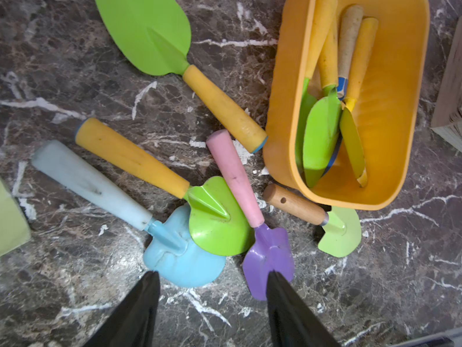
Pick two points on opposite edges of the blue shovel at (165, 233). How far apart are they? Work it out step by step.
Real size ≈ 17.8 cm
Opposite edges: (78, 156), (215, 278)
Size in the image = √((215 − 78)² + (278 − 156)²) = 183 px
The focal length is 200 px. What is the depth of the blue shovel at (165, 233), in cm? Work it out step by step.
Depth = focal length × real size / size in the image = 200 × 17.8 / 183 = 19.5 cm
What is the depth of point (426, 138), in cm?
34.0
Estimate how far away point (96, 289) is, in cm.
19.0
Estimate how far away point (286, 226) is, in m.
0.256
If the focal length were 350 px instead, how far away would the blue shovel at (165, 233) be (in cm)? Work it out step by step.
Depth = focal length × real size / size in the image = 350 × 17.8 / 183 = 34.0 cm
